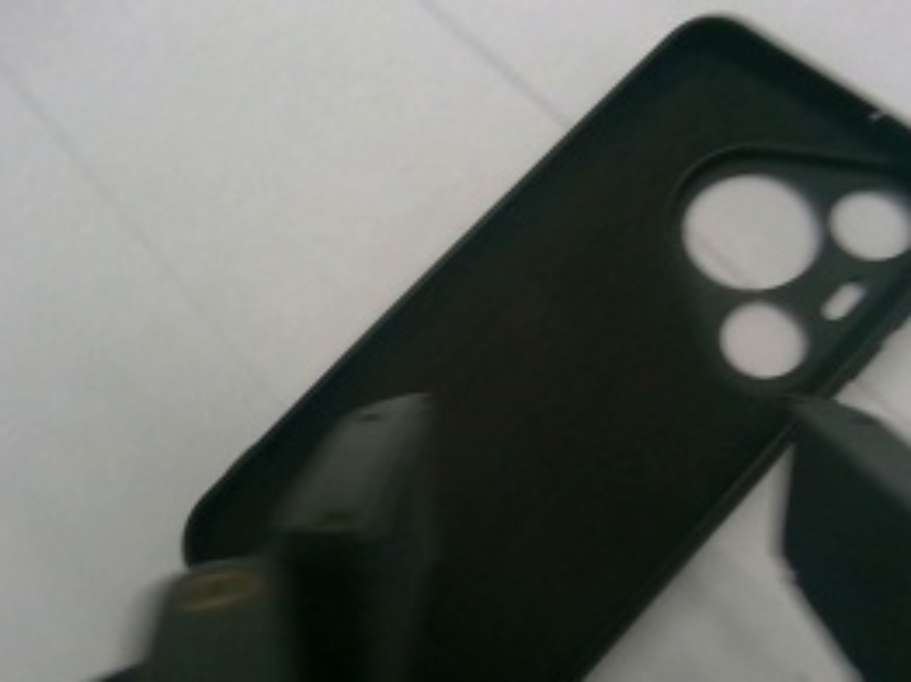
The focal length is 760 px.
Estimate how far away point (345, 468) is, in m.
0.09
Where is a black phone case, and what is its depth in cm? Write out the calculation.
Position in the image: (606, 440)
Edges: (446, 255), (714, 523)
Apparent span = √((714 − 446)² + (523 − 255)²) = 379 px
Physical span ≈ 8.2 cm
Depth = focal length × physical span ÷ apparent span = 760 × 8.2 ÷ 379 = 16.4 cm
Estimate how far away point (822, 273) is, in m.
0.16
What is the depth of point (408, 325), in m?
0.17
